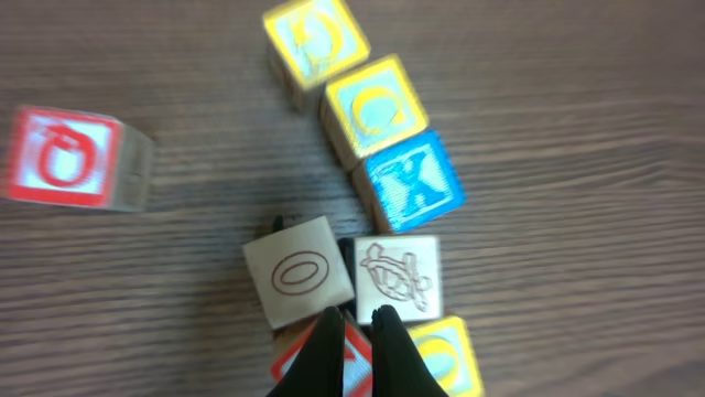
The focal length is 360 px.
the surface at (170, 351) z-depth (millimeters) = 140
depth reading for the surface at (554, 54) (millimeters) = 179
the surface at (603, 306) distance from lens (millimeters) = 169
